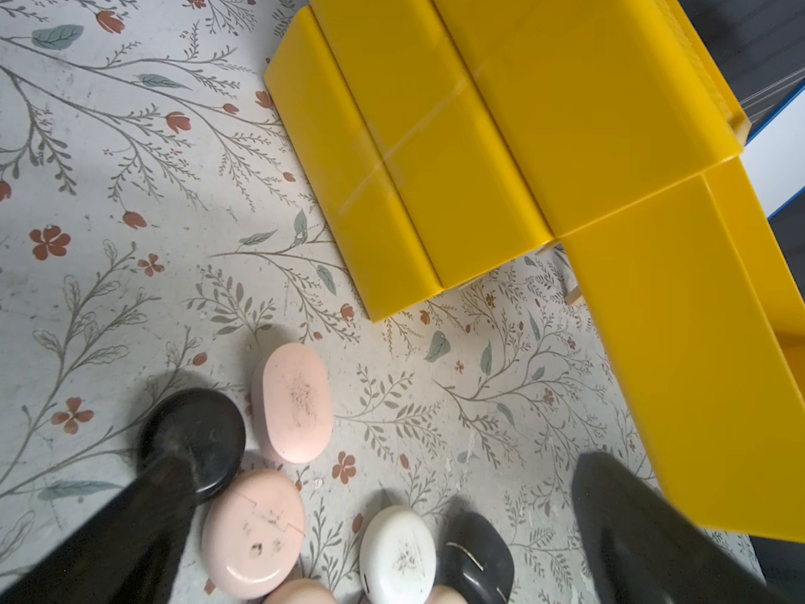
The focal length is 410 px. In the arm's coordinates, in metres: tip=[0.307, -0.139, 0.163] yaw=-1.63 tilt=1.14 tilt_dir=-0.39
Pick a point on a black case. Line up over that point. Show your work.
Black case: pixel (204, 432)
Where the gripper would land: (211, 496)
Error right in the image: about -0.010 m
Error up in the image: about 0.023 m
Image right, in the arm's axes = (cos(yaw), sin(yaw)) = (cos(-1.63), sin(-1.63)) = (-0.059, -0.998)
Image up, in the arm's axes = (-sin(yaw), cos(yaw)) = (0.998, -0.059)
Move = error right * image right + error up * image up = -0.010 * (-0.059, -0.998) + 0.023 * (0.998, -0.059) = (0.024, 0.009) m
Goal = tip + move = (0.307, -0.139) + (0.024, 0.009) = (0.331, -0.130) m
Distance to move = sqrt(0.024^2 + 0.009^2) = 0.026 m
Lined up before moving (within 0.02 m)? 0.026 >= 0.02, so no
